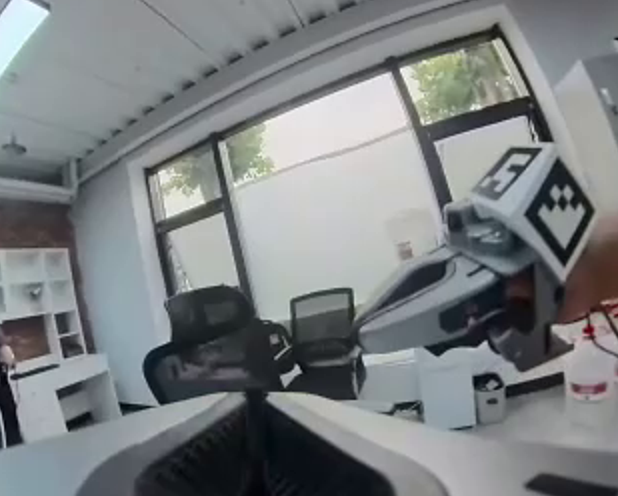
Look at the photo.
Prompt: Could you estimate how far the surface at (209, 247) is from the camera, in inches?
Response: That's 110.4 inches.

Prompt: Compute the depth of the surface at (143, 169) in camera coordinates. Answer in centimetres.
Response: Approximately 286.2 centimetres.

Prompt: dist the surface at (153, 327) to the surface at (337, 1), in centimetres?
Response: Roughly 321.3 centimetres in a straight line.

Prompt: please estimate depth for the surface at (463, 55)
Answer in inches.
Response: Its depth is about 83.3 inches.

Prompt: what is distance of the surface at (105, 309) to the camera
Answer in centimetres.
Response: Its depth is about 276.5 centimetres.

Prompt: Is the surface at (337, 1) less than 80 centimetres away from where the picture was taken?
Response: no

